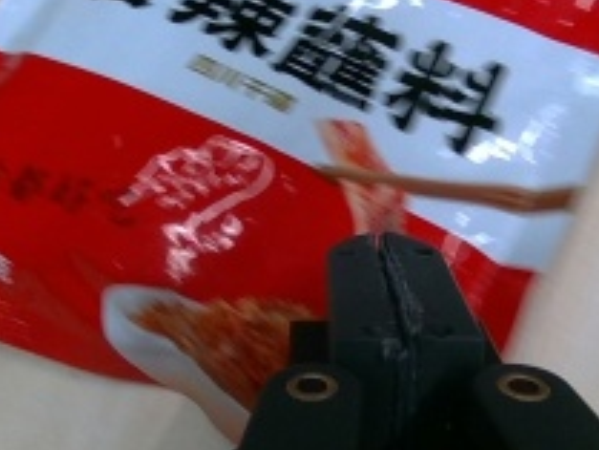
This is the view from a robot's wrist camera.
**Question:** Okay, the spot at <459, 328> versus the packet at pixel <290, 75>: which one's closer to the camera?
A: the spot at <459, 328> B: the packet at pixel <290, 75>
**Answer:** A

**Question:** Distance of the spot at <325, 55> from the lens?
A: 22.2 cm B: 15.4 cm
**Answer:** B

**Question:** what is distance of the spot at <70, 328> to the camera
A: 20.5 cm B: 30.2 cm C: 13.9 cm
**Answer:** C

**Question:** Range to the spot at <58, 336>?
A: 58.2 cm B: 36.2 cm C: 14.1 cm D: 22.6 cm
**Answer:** C

